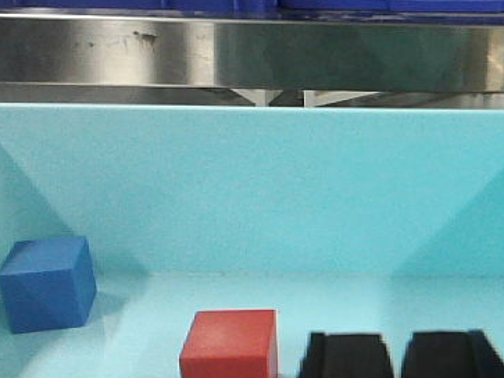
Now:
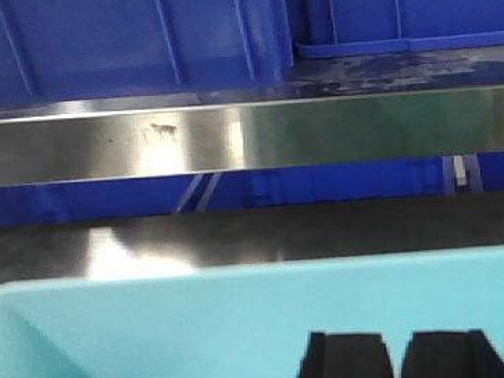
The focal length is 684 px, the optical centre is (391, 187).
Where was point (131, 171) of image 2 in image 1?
[105, 78]
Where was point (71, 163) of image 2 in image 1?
[47, 64]
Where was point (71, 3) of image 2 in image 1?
out of view
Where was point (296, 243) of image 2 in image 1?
hidden
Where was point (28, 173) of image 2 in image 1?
[4, 70]
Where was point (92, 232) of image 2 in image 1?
hidden
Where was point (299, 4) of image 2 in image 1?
out of view
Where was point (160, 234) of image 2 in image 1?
hidden
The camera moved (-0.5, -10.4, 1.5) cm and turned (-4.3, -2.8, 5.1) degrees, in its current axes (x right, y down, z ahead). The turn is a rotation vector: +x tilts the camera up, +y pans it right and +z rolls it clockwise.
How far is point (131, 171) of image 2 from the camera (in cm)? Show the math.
In image 1: (105, 78)
Lens distortion: small
Corrected for the turn = (105, 78) rotated by (4.3, 2.8, -5.1) degrees = (129, 52)
Disparity in y = 52 - 171 = -119 px
Pixels from centre = 52 - 187 = -135 px
Depth = (focal length * move down - pixels from centre * move ahead) / disparity = (684 * (-10.4) - (-135) * 1.5) / (-119) = (-7113.6 - (-202.5)) / (-119) = -6911.1 / (-119) = 58.1 cm
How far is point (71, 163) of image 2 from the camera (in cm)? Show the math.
In image 1: (47, 64)
Lens distortion: small
Corrected for the turn = (47, 64) rotated by (4.3, 2.8, -5.1) degrees = (72, 43)
Disparity in y = 43 - 163 = -120 px
Pixels from centre = 43 - 187 = -144 px
Depth = (focal length * move down - pixels from centre * move ahead) / disparity = (684 * (-10.4) - (-144) * 1.5) / (-120) = (-7113.6 - (-216)) / (-120) = -6897.6 / (-120) = 57.5 cm
